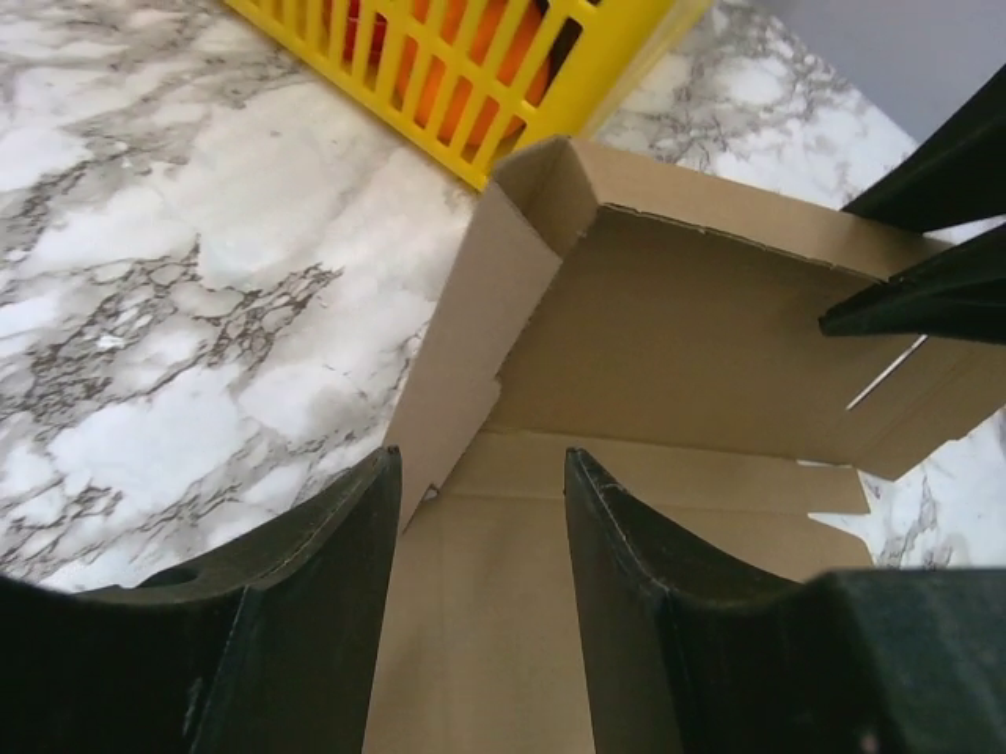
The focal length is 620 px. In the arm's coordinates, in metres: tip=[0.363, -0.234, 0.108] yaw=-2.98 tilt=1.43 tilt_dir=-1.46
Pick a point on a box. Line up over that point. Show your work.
Box: at (634, 302)
Going straight down, the gripper lands at: (402, 560)
Offset right in the picture ~ 0.055 m
Offset up in the picture ~ 0.072 m
Picture right, in the arm's axes = (cos(yaw), sin(yaw)) = (cos(-2.98), sin(-2.98)) = (-0.987, -0.161)
Picture up, in the arm's axes = (-sin(yaw), cos(yaw)) = (0.161, -0.987)
Move = offset right * picture right + offset up * picture up = 0.055 * (-0.987, -0.161) + 0.072 * (0.161, -0.987) = (-0.043, -0.080) m
Goal = tip + move = (0.363, -0.234) + (-0.043, -0.080) = (0.320, -0.314) m
Length of the move = sqrt((-0.043)**2 + (-0.080)**2) = 0.091 m
Lined up before the move (within 0.02 m)? 0.091 >= 0.02, so no
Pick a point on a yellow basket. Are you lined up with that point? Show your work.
Yellow basket: at (393, 54)
Going straight down, the gripper lands at: (402, 560)
Offset right in the picture ~ -0.037 m
Offset up in the picture ~ 0.205 m
Picture right, in the arm's axes = (cos(yaw), sin(yaw)) = (cos(-2.98), sin(-2.98)) = (-0.987, -0.161)
Picture up, in the arm's axes = (-sin(yaw), cos(yaw)) = (0.161, -0.987)
Move = offset right * picture right + offset up * picture up = -0.037 * (-0.987, -0.161) + 0.205 * (0.161, -0.987) = (0.070, -0.196) m
Goal = tip + move = (0.363, -0.234) + (0.070, -0.196) = (0.433, -0.430) m
Length of the move = sqrt(0.070**2 + (-0.196)**2) = 0.208 m
Lined up (within 0.02 m)? 0.208 >= 0.02, so no
